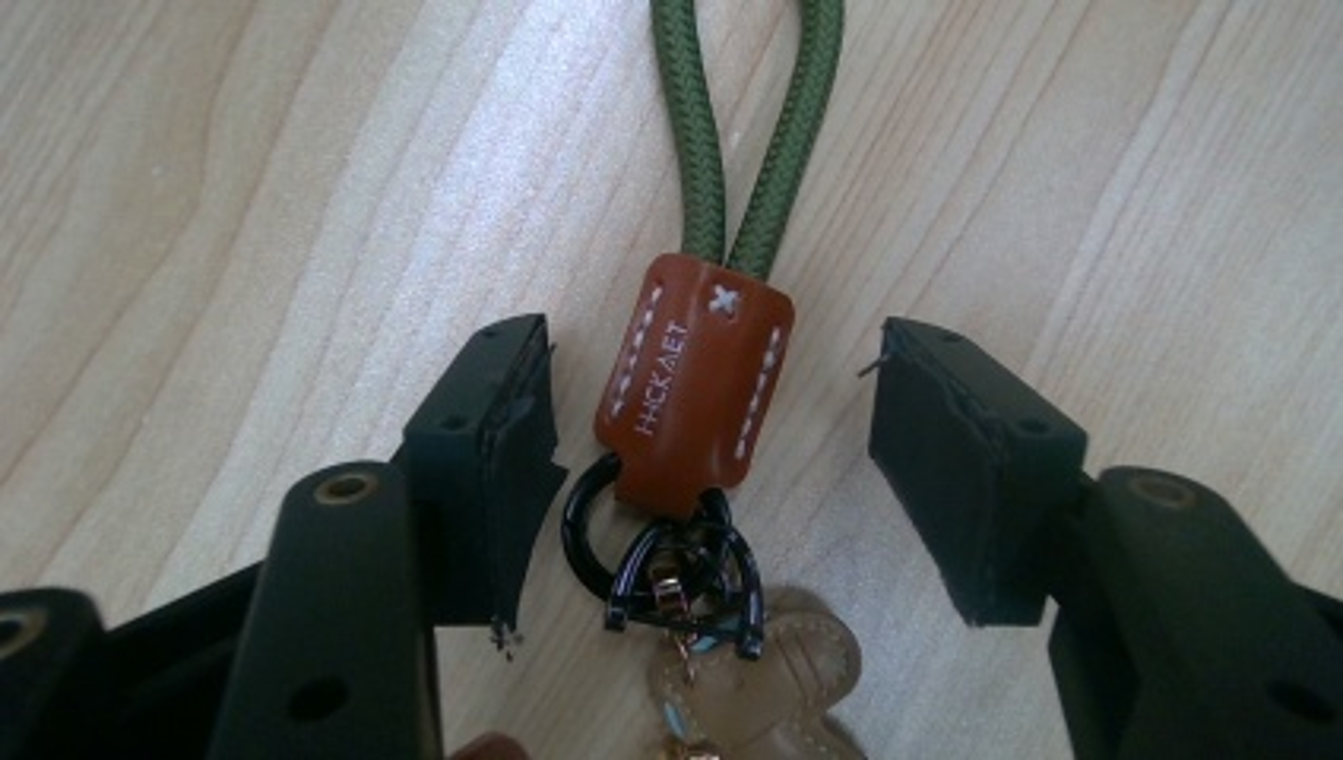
the tan leather charm at [692, 381] overall length: 0.040m
the tan leather charm at [692, 381] real width: 0.025m
lens-to-tan leather charm at [692, 381] distance: 0.107m
